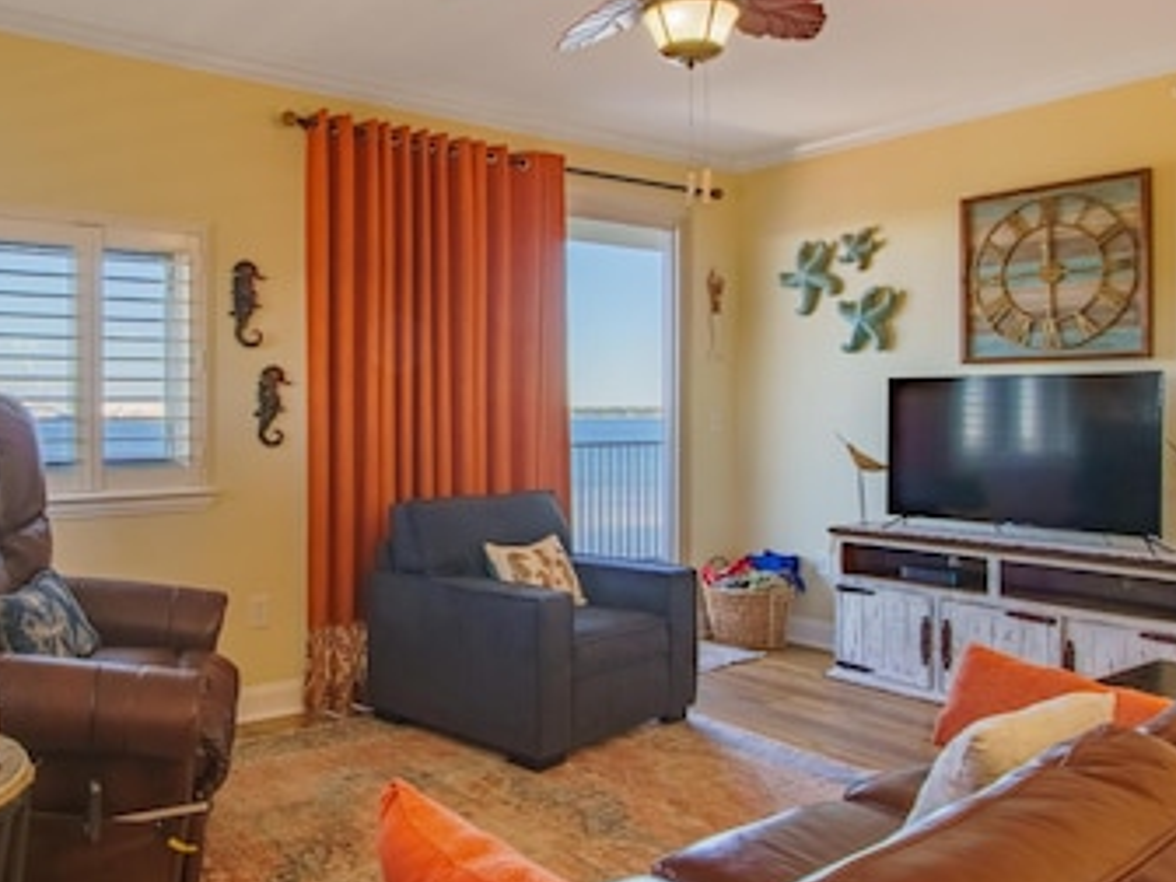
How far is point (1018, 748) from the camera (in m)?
1.597
